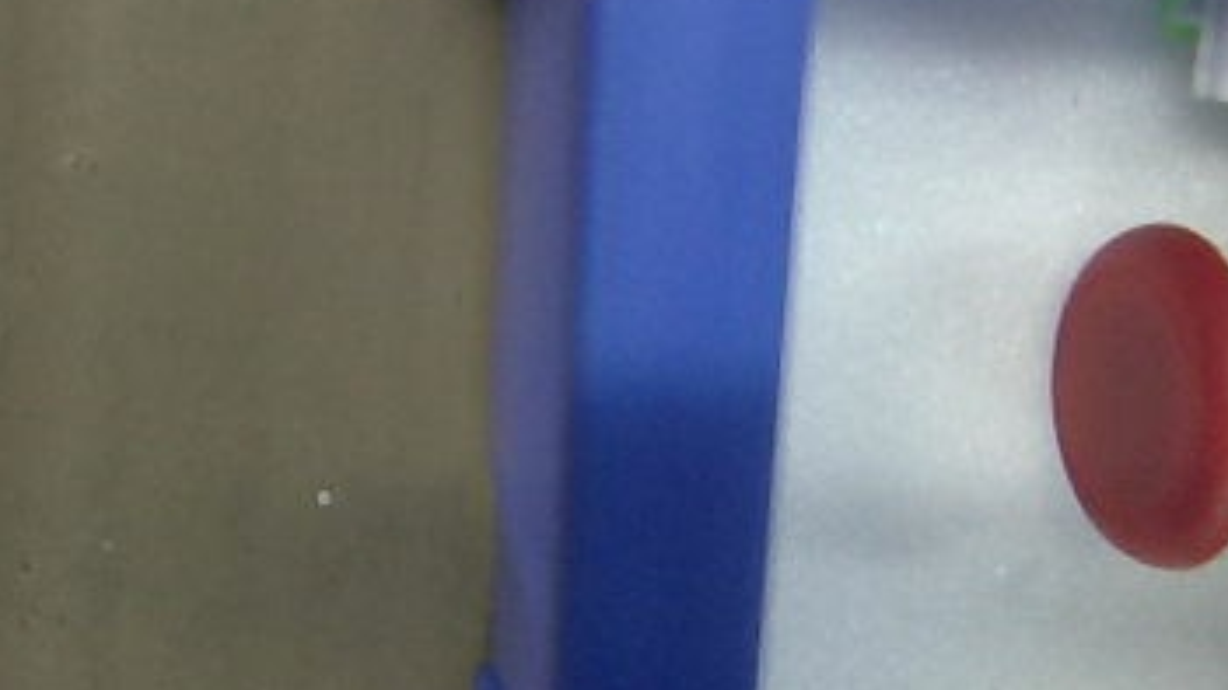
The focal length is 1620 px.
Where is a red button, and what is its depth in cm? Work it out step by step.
Location: (1163, 369)
Edge pixels: (1168, 225), (1168, 565)
Size in the image = 565 − 225 = 340 px
Real size ≈ 4.0 cm
Distance from the camera = focal length × real size / size in the image = 1620 × 4.0 / 340 = 19.1 cm
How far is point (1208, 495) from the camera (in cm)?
17.9
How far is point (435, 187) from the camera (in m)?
0.215
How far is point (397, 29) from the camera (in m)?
0.211
